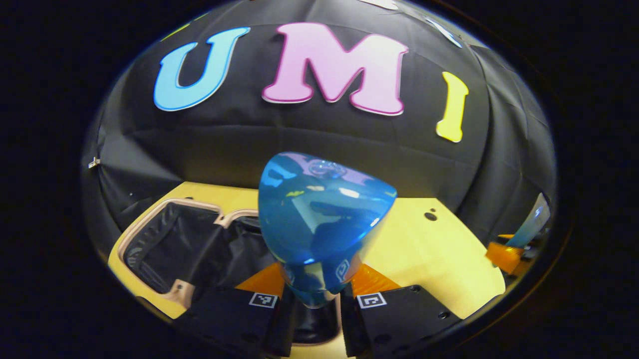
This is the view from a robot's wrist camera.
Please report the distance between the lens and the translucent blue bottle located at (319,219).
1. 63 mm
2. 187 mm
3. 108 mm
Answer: 1. 63 mm
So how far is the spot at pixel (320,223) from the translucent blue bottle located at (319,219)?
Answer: 2 mm
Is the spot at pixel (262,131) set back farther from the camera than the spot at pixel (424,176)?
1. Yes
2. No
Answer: 2. No
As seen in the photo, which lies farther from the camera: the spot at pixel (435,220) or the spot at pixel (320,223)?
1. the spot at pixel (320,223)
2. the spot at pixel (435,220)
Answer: 2. the spot at pixel (435,220)
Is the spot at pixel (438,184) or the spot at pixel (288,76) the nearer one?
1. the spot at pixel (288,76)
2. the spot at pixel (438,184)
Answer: 1. the spot at pixel (288,76)
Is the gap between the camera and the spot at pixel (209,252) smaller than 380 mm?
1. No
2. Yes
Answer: 2. Yes
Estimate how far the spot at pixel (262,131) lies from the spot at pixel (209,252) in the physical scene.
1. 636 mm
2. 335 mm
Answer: 2. 335 mm
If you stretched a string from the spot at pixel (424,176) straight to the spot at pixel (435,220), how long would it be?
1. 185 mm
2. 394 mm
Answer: 1. 185 mm
